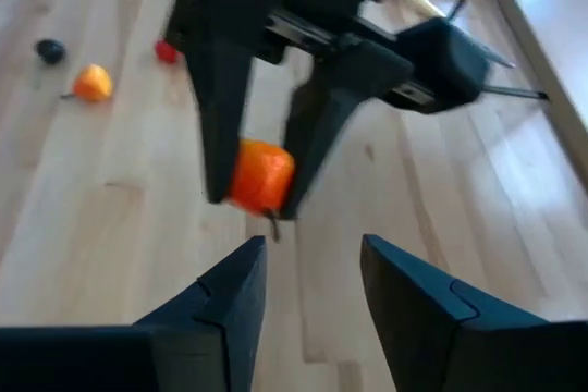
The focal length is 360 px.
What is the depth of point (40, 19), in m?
0.380
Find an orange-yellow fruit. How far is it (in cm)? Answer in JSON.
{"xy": [92, 88], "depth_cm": 32.6}
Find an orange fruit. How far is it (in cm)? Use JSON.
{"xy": [264, 172], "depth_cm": 12.8}
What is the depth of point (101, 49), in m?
0.374
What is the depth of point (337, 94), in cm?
14.2
